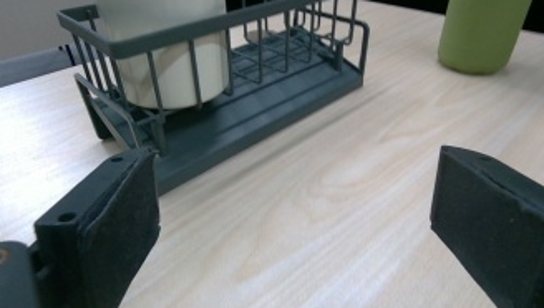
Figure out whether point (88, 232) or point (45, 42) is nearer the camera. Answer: point (88, 232)
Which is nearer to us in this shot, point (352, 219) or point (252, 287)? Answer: point (252, 287)
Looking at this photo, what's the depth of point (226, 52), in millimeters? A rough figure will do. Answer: 240 millimeters
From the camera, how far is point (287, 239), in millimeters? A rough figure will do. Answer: 206 millimeters
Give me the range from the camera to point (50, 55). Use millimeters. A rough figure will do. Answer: 2193 millimeters
